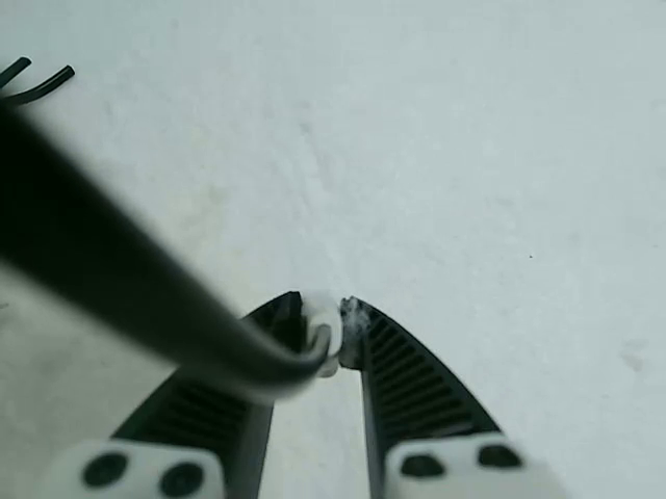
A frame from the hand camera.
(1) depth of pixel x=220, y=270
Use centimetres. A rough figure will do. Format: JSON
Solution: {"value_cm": 21}
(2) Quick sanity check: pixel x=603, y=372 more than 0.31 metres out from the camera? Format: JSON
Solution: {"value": false}
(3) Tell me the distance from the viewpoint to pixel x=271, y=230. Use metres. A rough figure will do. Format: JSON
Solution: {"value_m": 0.21}
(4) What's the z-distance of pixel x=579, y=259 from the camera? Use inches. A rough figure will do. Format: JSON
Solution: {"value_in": 9}
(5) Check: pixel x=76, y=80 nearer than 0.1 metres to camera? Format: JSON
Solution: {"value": false}
